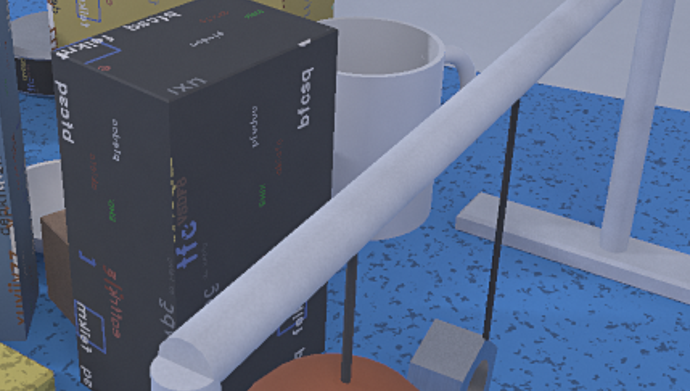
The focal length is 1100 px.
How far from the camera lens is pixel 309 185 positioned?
0.45 metres

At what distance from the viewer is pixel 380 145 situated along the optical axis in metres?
0.56

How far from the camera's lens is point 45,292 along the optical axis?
537 millimetres

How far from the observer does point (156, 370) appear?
218mm

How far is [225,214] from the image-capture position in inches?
16.26

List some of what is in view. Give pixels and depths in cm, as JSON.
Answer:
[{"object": "nut", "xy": [452, 372], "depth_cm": 40.1}]

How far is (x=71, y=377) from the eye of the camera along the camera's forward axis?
0.48 meters
